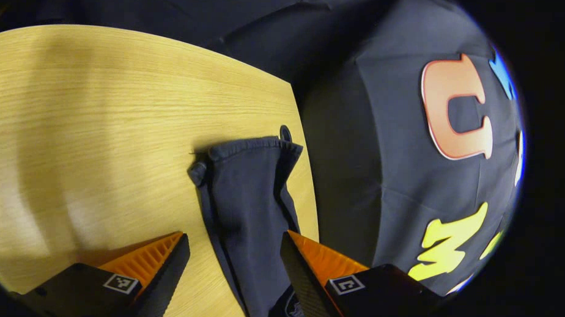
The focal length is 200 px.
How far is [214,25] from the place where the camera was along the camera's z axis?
38.6cm

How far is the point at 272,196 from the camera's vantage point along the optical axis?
0.816 feet

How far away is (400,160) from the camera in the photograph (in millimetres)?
413

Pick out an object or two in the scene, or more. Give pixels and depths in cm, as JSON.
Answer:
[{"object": "cuffs", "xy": [247, 148], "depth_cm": 20.3}]

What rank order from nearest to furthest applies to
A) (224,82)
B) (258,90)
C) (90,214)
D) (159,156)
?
(90,214), (159,156), (224,82), (258,90)

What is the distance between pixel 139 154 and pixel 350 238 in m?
0.557

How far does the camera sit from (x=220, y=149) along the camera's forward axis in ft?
0.512

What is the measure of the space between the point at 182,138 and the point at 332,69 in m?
0.418

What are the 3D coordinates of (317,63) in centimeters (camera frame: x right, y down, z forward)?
(10.1, -26.9, 43.8)

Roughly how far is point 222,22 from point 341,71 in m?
0.337

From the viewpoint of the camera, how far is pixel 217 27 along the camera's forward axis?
0.391 m

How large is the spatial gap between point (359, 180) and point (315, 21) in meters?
0.476

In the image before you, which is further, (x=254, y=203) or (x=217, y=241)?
(x=254, y=203)

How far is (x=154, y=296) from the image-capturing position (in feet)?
0.175

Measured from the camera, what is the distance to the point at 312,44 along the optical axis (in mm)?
428

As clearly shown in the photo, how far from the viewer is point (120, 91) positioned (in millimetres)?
89

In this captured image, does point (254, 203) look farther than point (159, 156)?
Yes

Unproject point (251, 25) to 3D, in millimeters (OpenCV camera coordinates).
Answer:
(-59, -409, 411)
